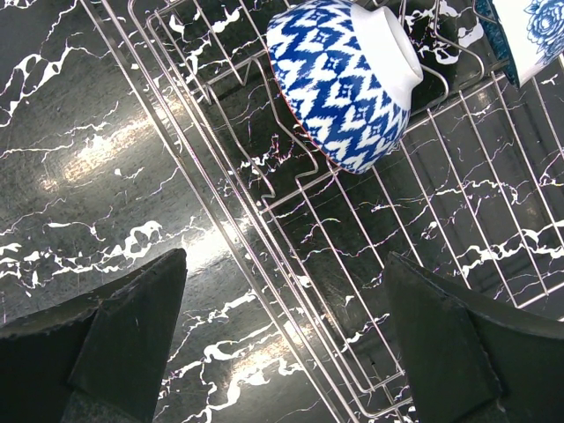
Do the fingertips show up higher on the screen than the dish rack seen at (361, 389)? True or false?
True.
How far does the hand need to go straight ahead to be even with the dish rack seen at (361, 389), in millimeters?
About 5 millimeters.
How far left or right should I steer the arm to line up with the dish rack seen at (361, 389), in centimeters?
7.8 centimeters to the right.
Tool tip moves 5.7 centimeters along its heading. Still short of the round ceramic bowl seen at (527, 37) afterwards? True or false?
True.
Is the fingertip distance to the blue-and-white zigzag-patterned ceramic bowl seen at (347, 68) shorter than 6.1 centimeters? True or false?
False.
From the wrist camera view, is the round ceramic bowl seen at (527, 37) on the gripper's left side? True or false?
False.
